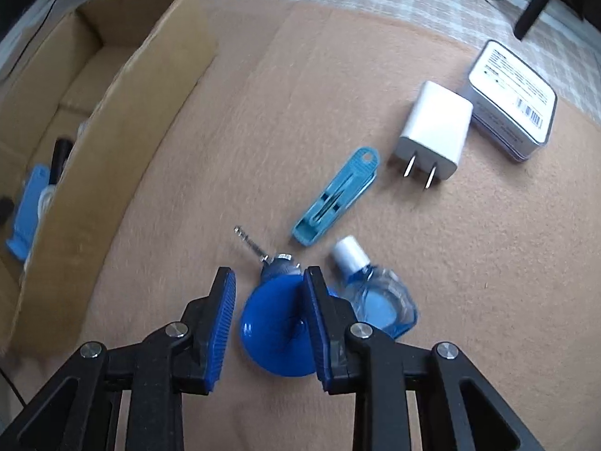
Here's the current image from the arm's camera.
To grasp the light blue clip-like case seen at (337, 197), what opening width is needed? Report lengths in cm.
1.4 centimeters
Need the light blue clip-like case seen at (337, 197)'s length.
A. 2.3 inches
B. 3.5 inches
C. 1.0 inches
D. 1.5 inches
A
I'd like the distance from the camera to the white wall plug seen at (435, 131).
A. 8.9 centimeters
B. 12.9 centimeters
B
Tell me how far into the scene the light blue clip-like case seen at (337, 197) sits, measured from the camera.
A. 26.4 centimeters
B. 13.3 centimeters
B
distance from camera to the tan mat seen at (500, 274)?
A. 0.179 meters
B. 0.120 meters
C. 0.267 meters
B
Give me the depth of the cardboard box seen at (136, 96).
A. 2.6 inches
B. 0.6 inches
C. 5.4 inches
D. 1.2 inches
C
